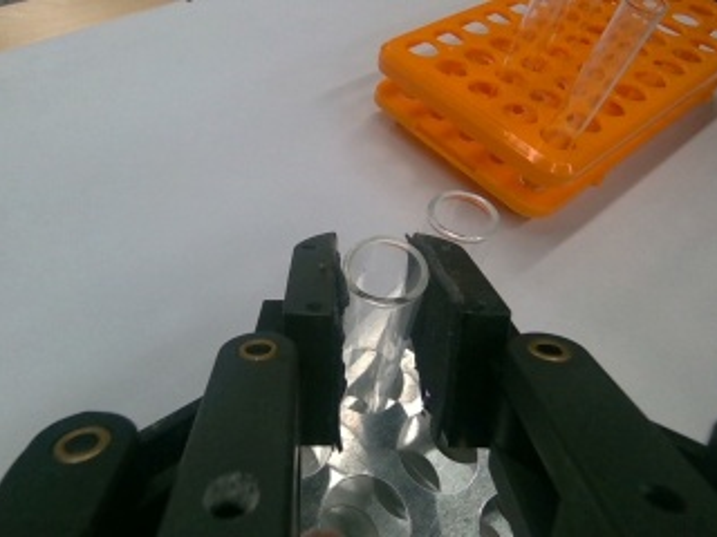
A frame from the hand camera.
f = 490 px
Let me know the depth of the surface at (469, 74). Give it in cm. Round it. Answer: 25 centimetres.
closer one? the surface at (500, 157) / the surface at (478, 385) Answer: The surface at (478, 385).
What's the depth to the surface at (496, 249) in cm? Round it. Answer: 25 centimetres.
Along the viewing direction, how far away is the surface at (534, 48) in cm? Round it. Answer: 28 centimetres.
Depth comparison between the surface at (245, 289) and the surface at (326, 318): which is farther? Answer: The surface at (245, 289).
